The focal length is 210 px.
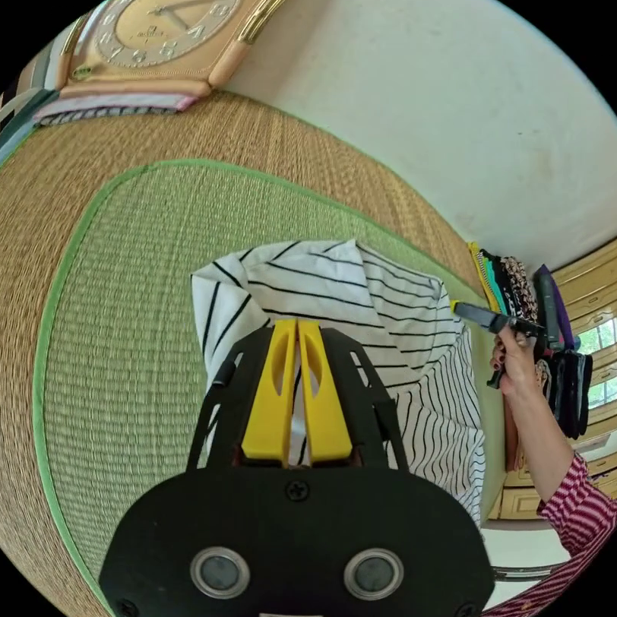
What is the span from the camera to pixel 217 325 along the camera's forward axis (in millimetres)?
141

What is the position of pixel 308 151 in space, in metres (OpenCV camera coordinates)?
(0.004, -0.264, 0.307)

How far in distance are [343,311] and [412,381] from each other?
0.13 m

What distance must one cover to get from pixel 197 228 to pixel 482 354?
0.65 metres

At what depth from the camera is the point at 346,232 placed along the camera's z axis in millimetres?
268

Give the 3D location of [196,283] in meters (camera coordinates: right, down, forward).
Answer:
(-0.082, -0.020, 0.143)

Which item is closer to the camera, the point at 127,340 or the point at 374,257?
the point at 127,340

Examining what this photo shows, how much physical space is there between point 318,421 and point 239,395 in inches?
1.24

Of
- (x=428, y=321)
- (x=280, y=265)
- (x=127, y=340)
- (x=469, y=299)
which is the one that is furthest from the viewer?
(x=469, y=299)

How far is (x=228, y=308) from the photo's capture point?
147 millimetres

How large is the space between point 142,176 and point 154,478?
0.26 m

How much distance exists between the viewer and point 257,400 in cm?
7.3

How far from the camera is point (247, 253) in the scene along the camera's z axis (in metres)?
0.18

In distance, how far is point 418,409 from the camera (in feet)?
0.74

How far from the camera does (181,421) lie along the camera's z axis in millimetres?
111

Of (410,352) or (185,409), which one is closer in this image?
(185,409)

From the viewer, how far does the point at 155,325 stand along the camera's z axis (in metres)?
0.12

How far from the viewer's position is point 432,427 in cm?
23.0

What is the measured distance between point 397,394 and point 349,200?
277 mm

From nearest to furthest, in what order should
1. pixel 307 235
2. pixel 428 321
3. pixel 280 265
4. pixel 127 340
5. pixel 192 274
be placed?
pixel 127 340 → pixel 192 274 → pixel 280 265 → pixel 307 235 → pixel 428 321

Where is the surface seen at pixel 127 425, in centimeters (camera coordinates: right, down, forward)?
(-11.5, 7.2, 9.0)

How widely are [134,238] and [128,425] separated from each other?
0.14 metres

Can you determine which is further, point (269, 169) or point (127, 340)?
point (269, 169)
